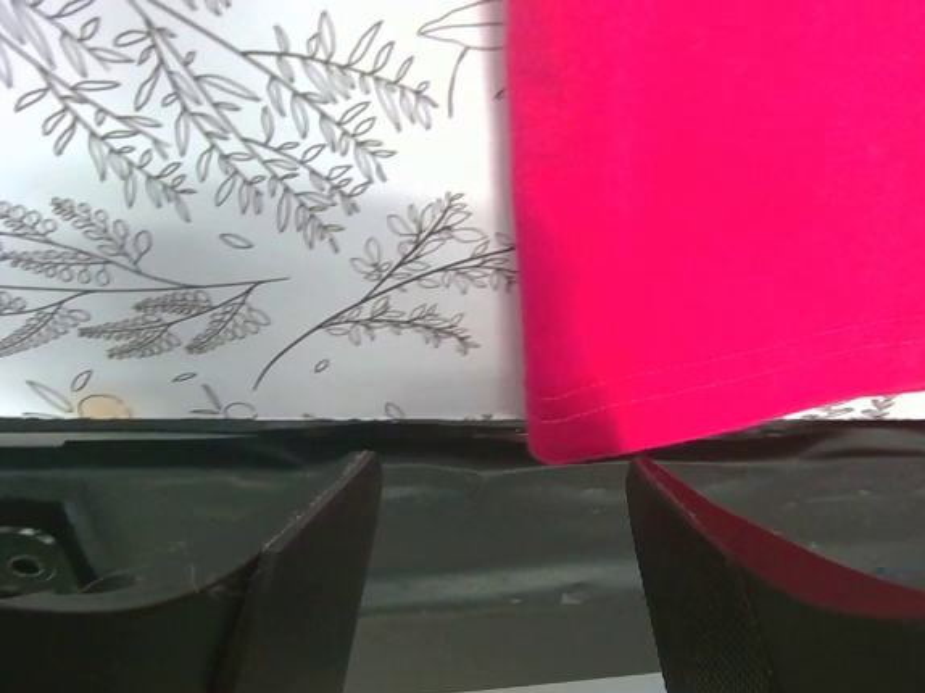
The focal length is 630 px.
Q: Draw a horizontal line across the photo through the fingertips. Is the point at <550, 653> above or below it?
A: The point at <550, 653> appears below the fingertips in the photo.
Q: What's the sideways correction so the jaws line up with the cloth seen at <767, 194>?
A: Roughly 5.7 cm to the right for the cloth seen at <767, 194>.
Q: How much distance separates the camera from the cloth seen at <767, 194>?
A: It's roughly 13.2 cm from the lens.
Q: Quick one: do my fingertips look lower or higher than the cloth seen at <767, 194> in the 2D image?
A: The fingertips are lower in the 2D image.
